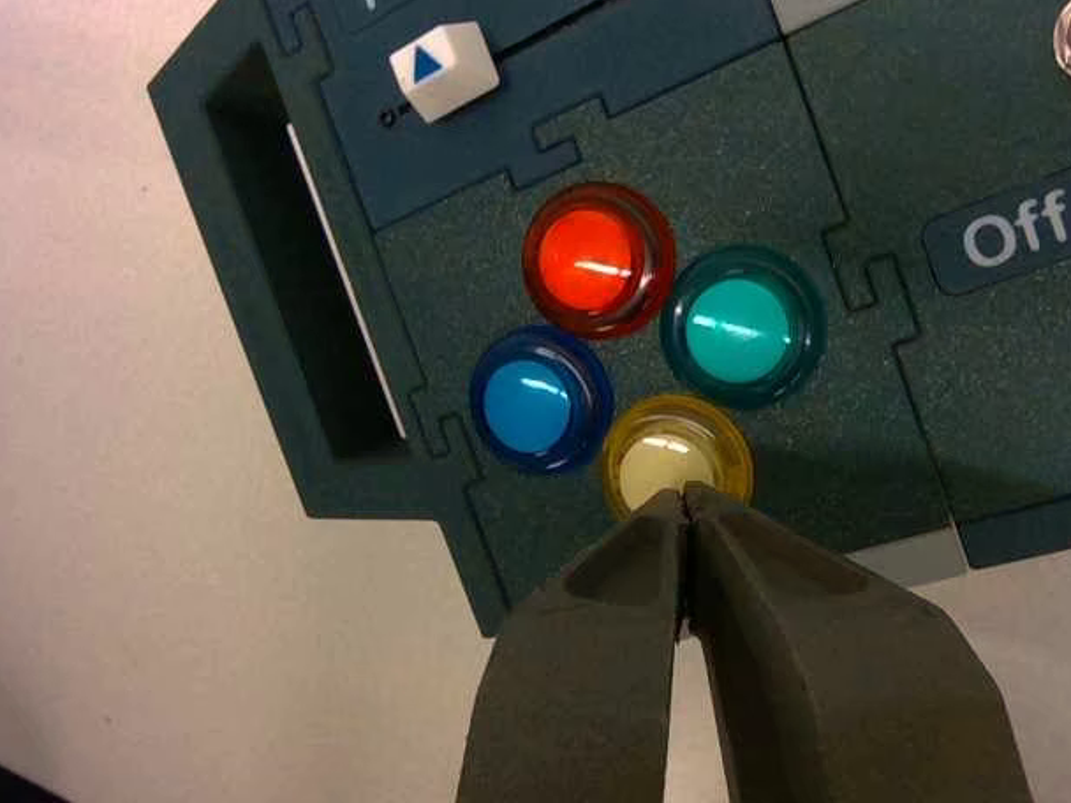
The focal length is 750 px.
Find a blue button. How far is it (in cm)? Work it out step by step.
Position in the image: (527, 402)
Edges: (528, 361), (528, 453)
Size in the image = 453 - 361 = 92 px
Real size ~ 1.9 cm
Depth = focal length * real size / size in the image = 750 * 1.9 / 92 = 15.5 cm
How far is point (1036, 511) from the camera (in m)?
0.138
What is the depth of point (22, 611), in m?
0.349
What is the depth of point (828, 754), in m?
0.070
